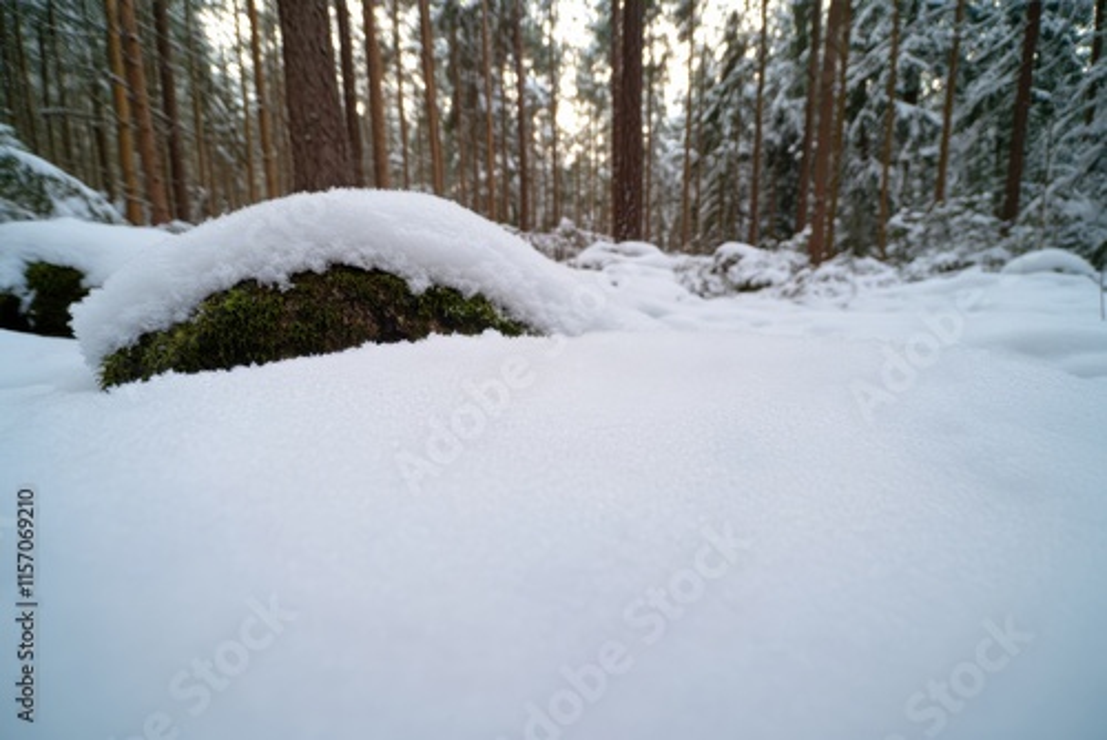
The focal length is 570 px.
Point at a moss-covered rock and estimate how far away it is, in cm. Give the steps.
Location: (304, 324)
Edge pixels: (105, 360), (521, 324)
Apparent span = sqrt((521 - 105)^2 + (360 - 324)^2) = 418 px
Real span ≈ 70.0 cm
Distance from the camera = focal length * real span / apparent span = 570 * 70.0 / 418 = 95.5 cm
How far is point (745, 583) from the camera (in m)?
0.478
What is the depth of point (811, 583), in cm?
47.5
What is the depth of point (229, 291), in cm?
93.7
